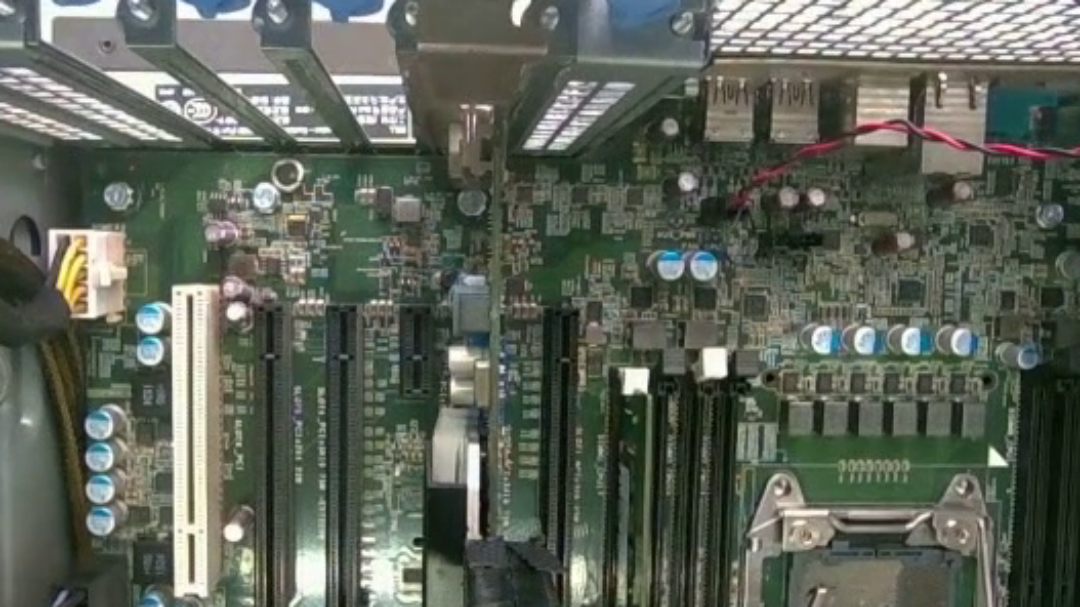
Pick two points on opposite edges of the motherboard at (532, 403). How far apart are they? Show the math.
Physical size ≈ 27.3 cm
Edges: (89, 384), (1021, 424)
Size in the image = sqrt((1021 - 89)^2 + (424 - 384)^2) = 933 px
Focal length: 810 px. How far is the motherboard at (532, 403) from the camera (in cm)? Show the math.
Depth = focal length * physical size / size in the image = 810 * 27.3 / 933 = 23.7 cm
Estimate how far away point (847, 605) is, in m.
0.24
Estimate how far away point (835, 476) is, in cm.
23.7
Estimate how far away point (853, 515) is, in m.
0.24
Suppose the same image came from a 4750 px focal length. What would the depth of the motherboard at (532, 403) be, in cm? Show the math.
Depth = focal length * physical size / size in the image = 4750 * 27.3 / 933 = 139.0 cm
